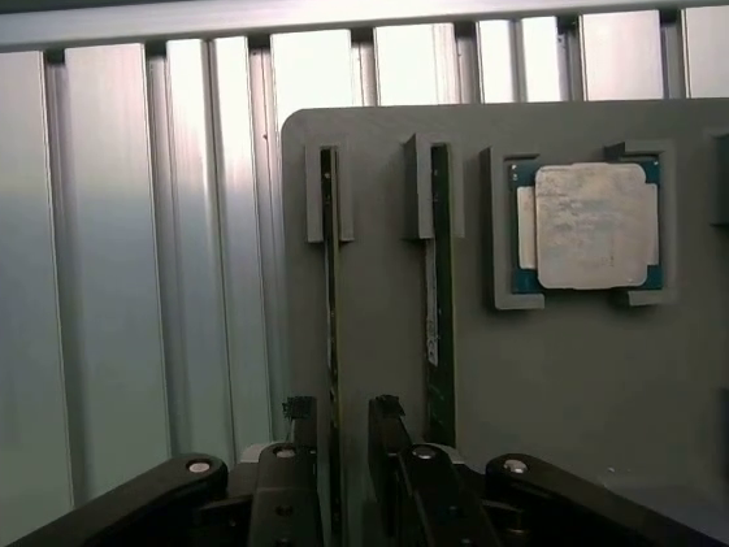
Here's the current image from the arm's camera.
How far is the ram at (332, 312) located from the square silver CPU chip at (589, 226)?
Options: 0.136 m | 0.063 m | 0.043 m | 0.093 m
0.093 m
Is the square silver CPU chip small enough across to fit a 0.1 m opening?
Options: Yes | No
Yes
I want to know how far the square silver CPU chip is from the camera.
Options: 0.038 m | 0.174 m | 0.104 m | 0.063 m
0.174 m
Distance of the ram from the lens?
Options: 0.084 m | 0.375 m | 0.790 m | 0.178 m
0.178 m
